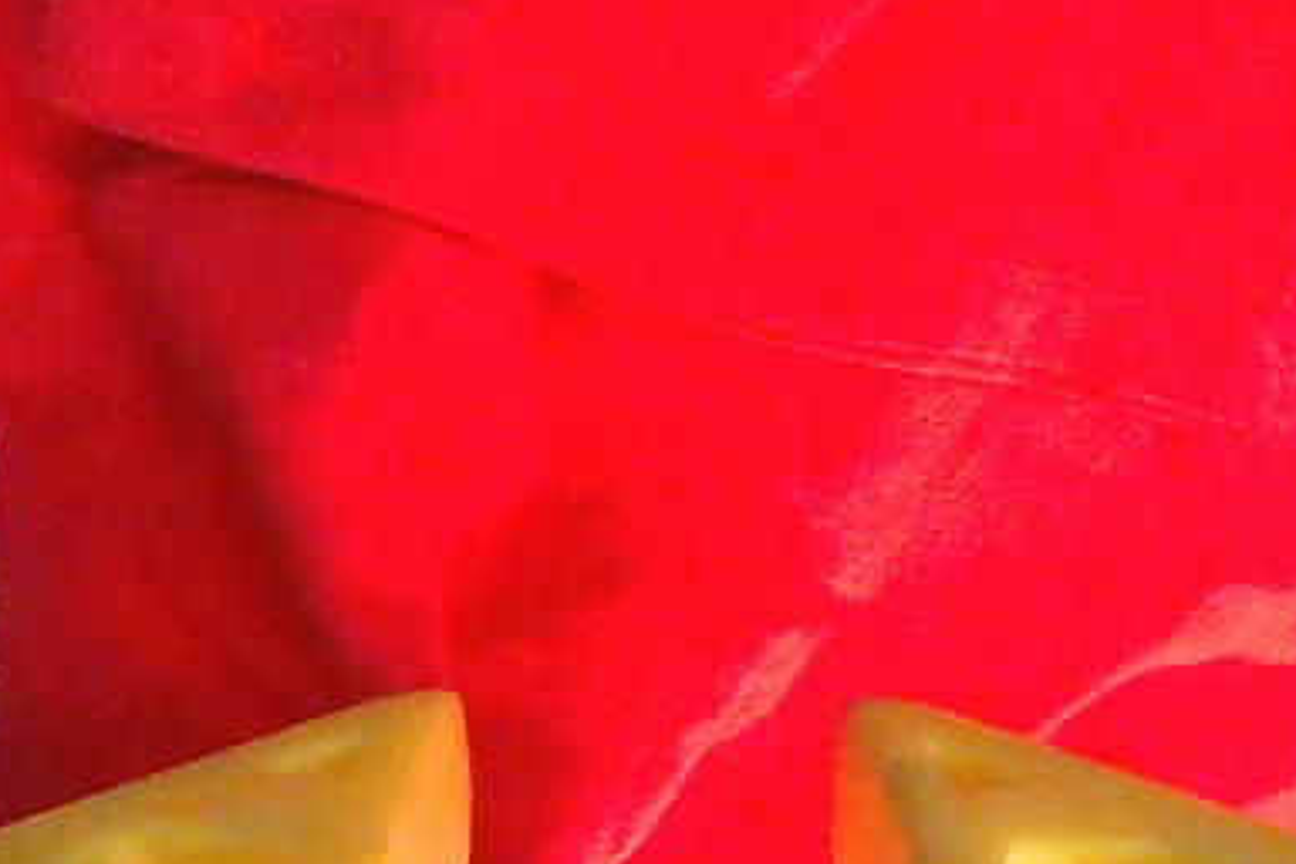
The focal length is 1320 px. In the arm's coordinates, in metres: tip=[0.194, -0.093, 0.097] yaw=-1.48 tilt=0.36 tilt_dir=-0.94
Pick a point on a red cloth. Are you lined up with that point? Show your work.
Red cloth: at (673, 119)
Going straight down, the gripper lands at: (490, 452)
Error right in the image ≈ 0.025 m
Error up in the image ≈ 0.034 m
Image right, in the arm's axes = (cos(yaw), sin(yaw)) = (cos(-1.48), sin(-1.48)) = (0.091, -0.996)
Image up, in the arm's axes = (-sin(yaw), cos(yaw)) = (0.996, 0.091)
Move = error right × image right + error up × image up = 0.025 × (0.091, -0.996) + 0.034 × (0.996, 0.091) = (0.036, -0.022) m
New position = tip + move = (0.194, -0.093) + (0.036, -0.022) = (0.230, -0.115) m
Distance to move = √(0.036² + (-0.022)²) = 0.042 m
Lined up (within 0.02 m)? 0.042 ≥ 0.02, so no
